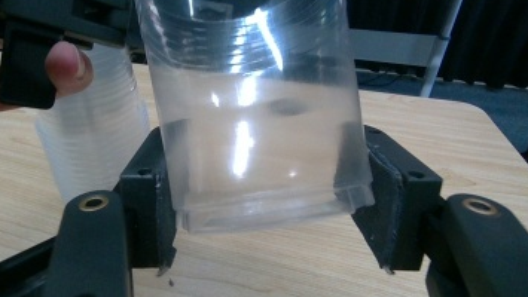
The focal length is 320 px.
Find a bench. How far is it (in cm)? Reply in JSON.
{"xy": [475, 147], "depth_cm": 34.5}
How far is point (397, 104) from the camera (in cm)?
42.9
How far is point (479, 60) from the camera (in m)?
1.842
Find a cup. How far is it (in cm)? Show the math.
Pixel: (252, 103)
Endpoints: (154, 100), (354, 69)
Span in the image = √((354 − 154)² + (100 − 69)²) = 202 px
Real span ≈ 5.1 cm
Depth = focal length × real span ÷ span in the image = 320 × 5.1 ÷ 202 = 8.1 cm
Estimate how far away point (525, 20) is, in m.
1.670
